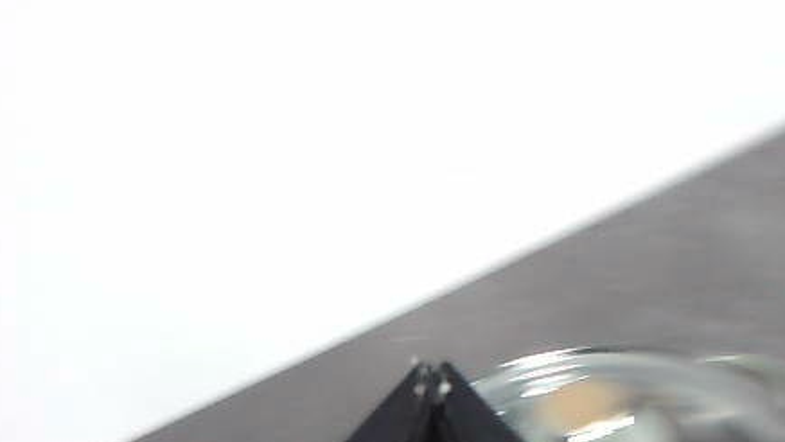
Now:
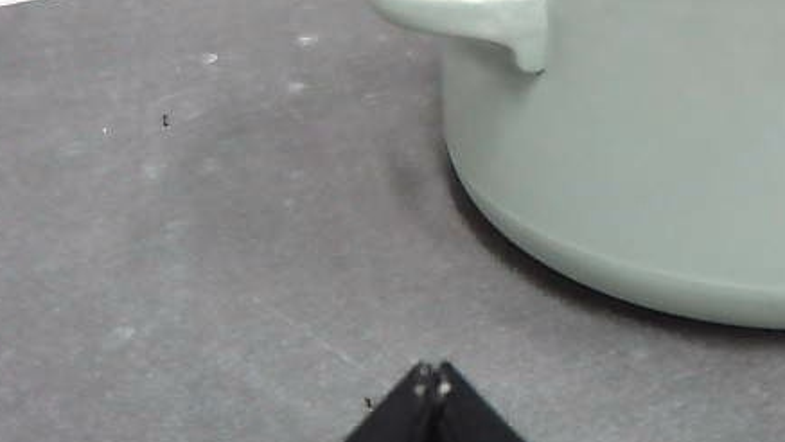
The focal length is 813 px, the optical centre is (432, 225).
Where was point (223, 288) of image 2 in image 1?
out of view
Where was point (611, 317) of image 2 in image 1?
out of view
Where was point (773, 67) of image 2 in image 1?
out of view
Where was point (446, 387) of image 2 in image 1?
on the gripper
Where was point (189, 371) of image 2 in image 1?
out of view
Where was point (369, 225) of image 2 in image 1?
out of view
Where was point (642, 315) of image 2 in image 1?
out of view
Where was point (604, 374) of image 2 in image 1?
out of view
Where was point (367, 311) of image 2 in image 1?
out of view
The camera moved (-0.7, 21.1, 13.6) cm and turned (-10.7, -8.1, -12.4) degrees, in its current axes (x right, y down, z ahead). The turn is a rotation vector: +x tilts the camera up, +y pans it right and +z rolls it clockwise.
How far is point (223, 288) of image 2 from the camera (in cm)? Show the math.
In image 1: out of view, so can't triangulate
Estimated depth ≈ 33.5 cm
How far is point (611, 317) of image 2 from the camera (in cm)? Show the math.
In image 1: out of view, so can't triangulate
Estimated depth ≈ 29.9 cm
